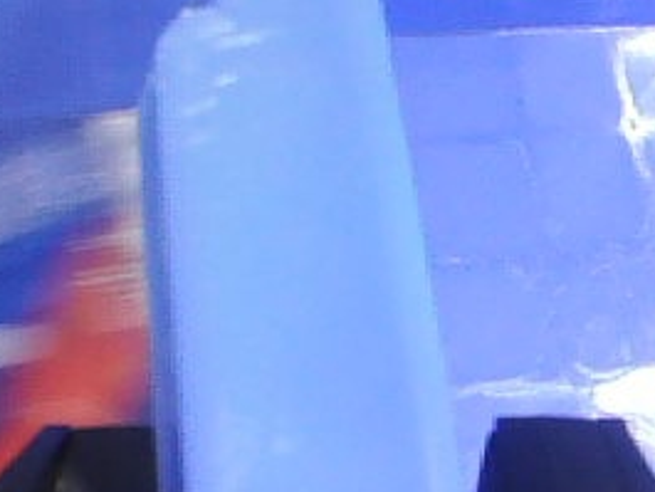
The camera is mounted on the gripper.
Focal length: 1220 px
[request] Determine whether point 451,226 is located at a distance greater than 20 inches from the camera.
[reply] no
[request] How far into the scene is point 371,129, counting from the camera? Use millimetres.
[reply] about 109 millimetres
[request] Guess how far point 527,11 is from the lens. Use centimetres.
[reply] about 31.2 centimetres
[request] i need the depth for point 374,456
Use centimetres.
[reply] about 9.4 centimetres
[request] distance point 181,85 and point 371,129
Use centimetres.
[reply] about 1.7 centimetres
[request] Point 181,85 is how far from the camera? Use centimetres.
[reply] about 10.8 centimetres
